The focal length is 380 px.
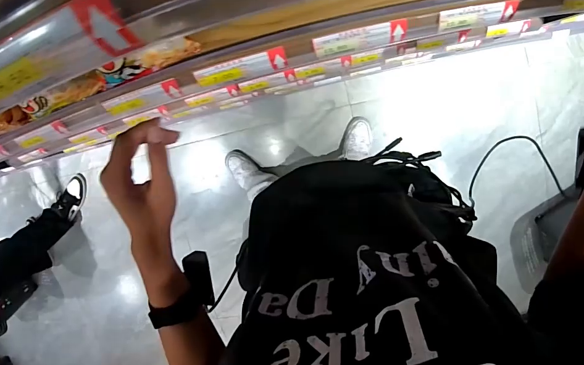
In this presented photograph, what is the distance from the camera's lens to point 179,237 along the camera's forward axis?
1.658 metres

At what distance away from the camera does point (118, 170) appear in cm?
33.7

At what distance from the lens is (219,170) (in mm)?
1539

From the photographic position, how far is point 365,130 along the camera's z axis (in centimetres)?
141.3

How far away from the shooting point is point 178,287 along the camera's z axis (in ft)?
1.354

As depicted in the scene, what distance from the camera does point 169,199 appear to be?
1.211 ft

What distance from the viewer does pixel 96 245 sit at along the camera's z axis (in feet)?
5.300

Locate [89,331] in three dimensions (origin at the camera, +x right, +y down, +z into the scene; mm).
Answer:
(-1172, 875, 1829)

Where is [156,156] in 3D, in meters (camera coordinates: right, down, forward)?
(-0.130, -0.022, 0.344)

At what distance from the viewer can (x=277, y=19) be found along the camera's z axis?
0.329 metres

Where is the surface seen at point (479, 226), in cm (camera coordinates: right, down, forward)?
(79.7, 20.7, 148.2)

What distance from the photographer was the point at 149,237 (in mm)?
371
